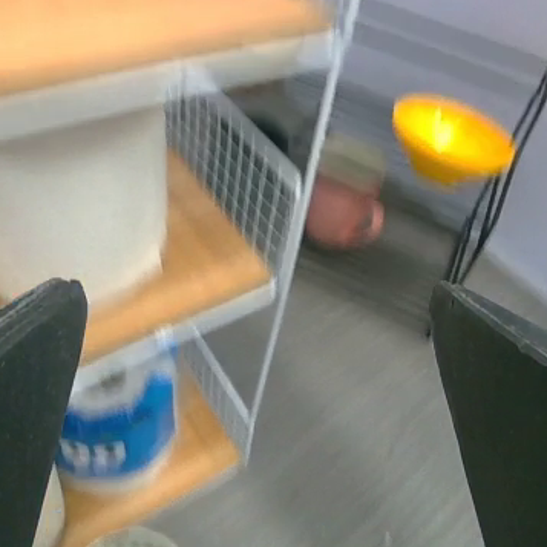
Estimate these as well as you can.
Operator: Suppose the image is mirrored so that its left and right trade places. Is the white roll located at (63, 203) then on the left or right side?
Robot: Right
Operator: To fix the centring error on the white roll, should the camera be rotated right or left?
Robot: Left
